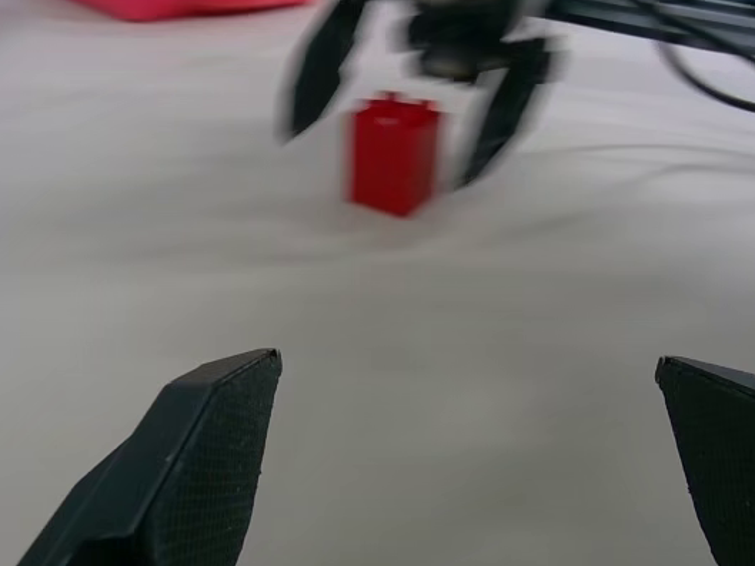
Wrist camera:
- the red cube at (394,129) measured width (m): 0.04
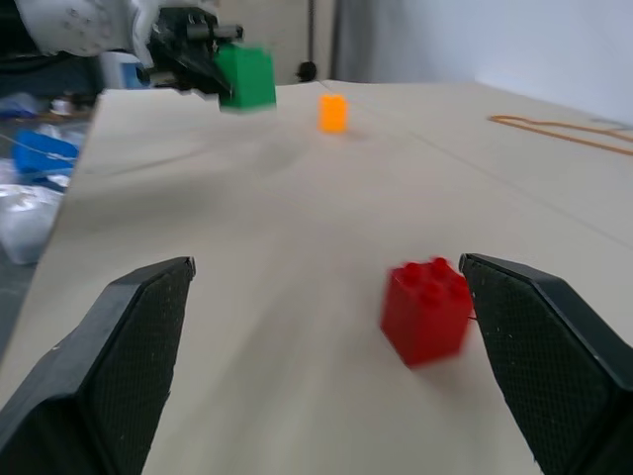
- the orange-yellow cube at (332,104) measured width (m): 0.03
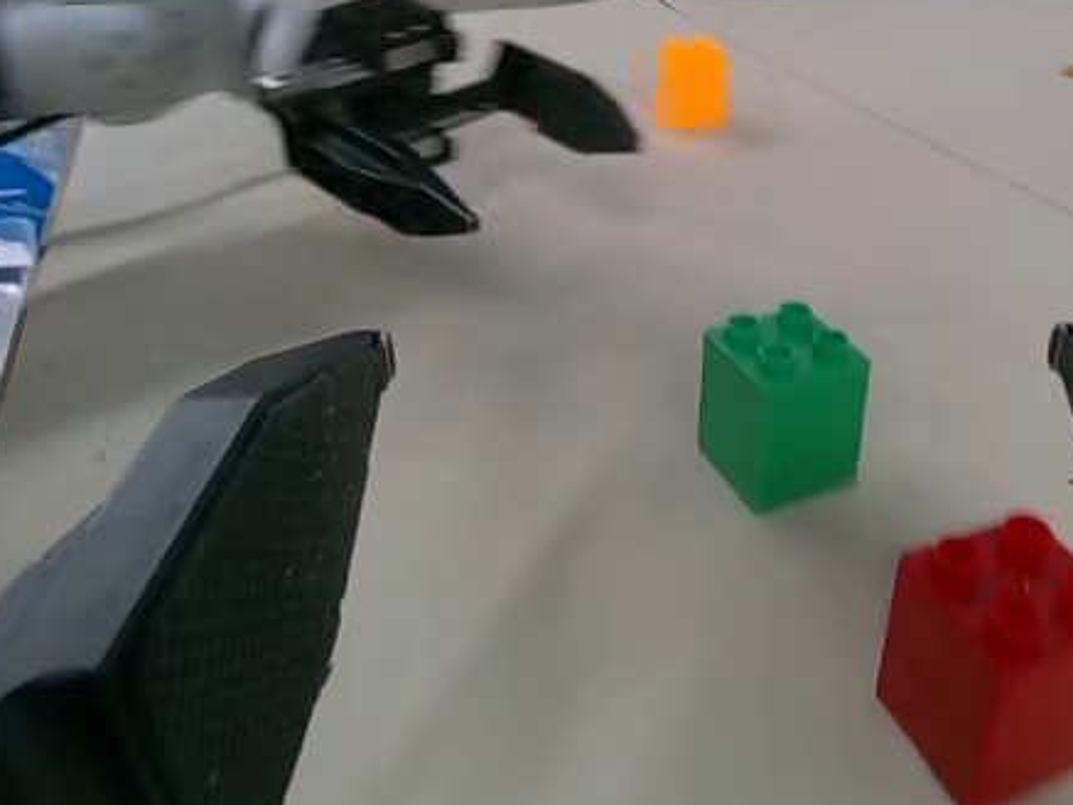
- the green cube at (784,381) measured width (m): 0.04
